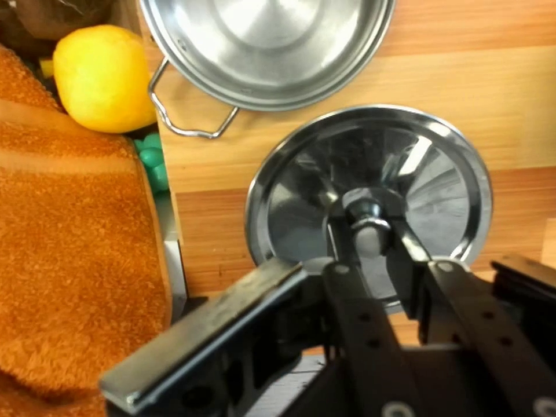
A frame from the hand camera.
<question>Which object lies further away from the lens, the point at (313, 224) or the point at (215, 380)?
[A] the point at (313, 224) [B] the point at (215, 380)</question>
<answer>A</answer>
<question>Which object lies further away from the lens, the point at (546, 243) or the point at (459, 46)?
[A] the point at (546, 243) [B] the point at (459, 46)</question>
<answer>A</answer>
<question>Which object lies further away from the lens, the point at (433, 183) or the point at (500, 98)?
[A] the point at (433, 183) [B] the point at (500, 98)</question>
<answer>B</answer>
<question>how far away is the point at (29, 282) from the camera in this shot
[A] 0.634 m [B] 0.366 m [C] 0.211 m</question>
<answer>C</answer>
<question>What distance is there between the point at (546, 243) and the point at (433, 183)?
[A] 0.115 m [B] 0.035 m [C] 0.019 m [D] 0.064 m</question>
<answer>A</answer>
